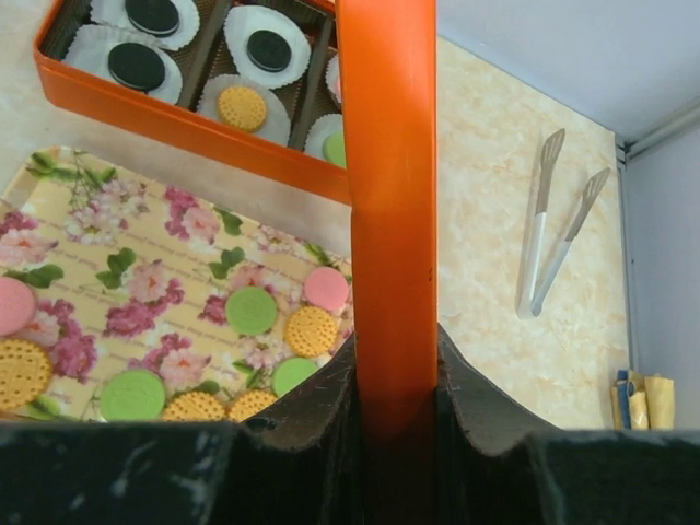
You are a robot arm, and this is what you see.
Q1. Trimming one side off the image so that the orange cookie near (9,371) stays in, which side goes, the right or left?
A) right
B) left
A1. A

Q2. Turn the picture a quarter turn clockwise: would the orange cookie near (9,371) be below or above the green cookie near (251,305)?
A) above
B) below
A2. A

